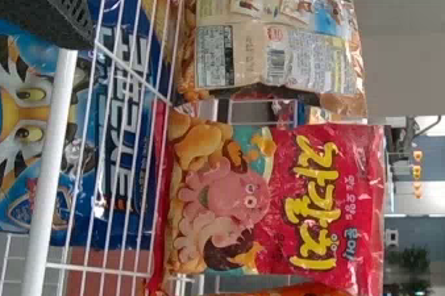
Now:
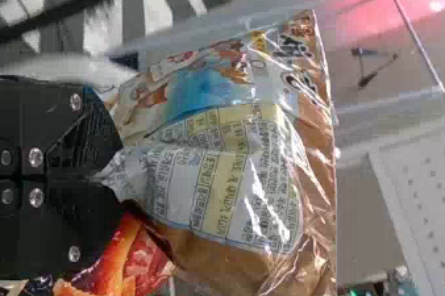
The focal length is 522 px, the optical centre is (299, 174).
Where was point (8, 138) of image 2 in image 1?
moved
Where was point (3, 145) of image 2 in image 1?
moved
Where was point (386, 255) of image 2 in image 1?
[432, 100]
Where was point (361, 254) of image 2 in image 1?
[409, 92]
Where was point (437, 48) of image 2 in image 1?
out of view
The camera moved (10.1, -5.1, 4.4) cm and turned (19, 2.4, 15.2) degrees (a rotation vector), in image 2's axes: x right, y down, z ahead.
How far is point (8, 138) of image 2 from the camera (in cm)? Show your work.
Match in image 1: it moved, so can't triangulate
Depth ≈ 12.3 cm
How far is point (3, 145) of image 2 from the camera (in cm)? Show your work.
Match in image 1: it moved, so can't triangulate
Depth ≈ 12.0 cm
